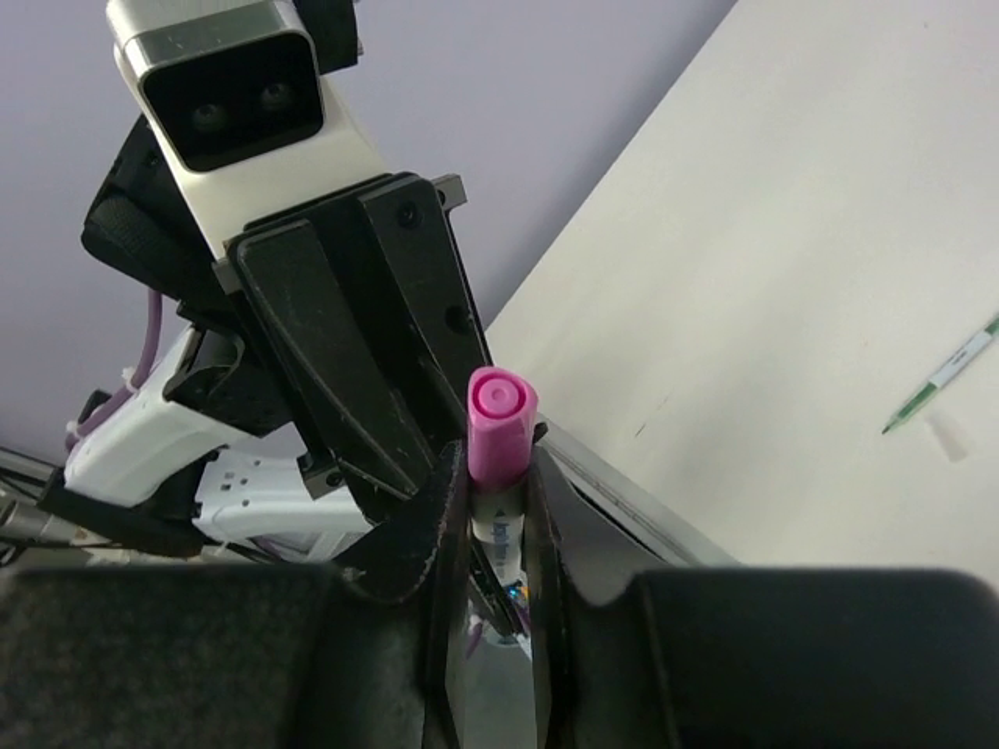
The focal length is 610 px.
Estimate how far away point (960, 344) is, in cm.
42.3
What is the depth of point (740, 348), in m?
0.529
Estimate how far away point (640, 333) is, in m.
0.606
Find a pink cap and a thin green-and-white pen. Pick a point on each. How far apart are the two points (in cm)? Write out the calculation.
Pink cap: pixel (501, 397), depth ≈ 10.6 cm
Thin green-and-white pen: pixel (931, 390), depth ≈ 42.0 cm
Difference across the image ≈ 29.6 cm
Depth difference = 42.0 - 10.6 = 31.4 cm
Straight-line distance = √(difference across the image² + depth difference²) = √(29.6² + 31.4²) = 43.2 cm
